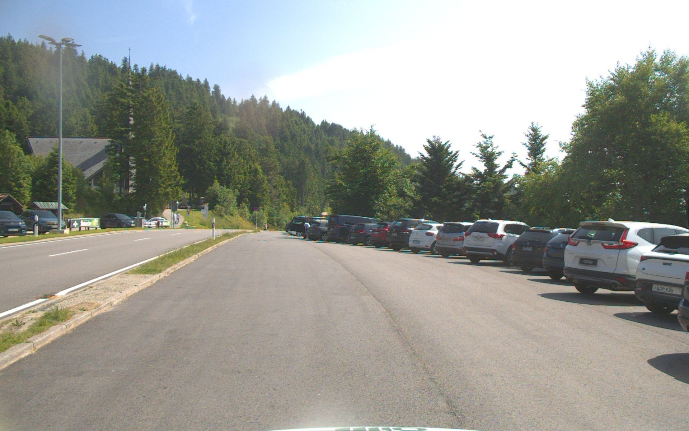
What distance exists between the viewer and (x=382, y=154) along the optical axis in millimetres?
49569

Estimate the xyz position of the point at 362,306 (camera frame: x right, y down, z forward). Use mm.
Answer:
(203, 1515, 9791)

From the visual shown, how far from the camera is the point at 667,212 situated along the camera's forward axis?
22.9m

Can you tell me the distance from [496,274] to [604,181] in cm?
1400

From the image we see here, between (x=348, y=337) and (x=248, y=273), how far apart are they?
819 centimetres

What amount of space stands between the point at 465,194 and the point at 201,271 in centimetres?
3254

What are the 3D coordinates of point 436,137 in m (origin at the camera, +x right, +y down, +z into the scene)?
(7.68, -6.35, 51.44)

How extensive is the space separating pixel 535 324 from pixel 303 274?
24.6 ft

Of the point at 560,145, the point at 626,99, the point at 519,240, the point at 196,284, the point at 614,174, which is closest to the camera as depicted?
the point at 196,284

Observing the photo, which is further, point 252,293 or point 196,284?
point 196,284

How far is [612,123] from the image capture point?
2397 cm

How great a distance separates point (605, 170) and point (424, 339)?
74.5 ft

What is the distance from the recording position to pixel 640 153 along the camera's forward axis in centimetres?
2273

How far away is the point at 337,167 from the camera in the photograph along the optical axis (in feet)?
195

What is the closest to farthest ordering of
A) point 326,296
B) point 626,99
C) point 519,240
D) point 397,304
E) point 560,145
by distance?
point 397,304
point 326,296
point 519,240
point 626,99
point 560,145

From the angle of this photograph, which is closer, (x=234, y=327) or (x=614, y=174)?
(x=234, y=327)

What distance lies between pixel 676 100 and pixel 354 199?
96.0ft

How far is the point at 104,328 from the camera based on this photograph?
757cm

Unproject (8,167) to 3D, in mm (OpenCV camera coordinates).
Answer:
(-43380, -5394, 73613)

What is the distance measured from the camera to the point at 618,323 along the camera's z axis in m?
8.86

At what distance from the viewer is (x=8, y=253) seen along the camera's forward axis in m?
20.5

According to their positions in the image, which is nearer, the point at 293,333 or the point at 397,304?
the point at 293,333

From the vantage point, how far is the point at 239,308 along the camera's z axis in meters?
9.27
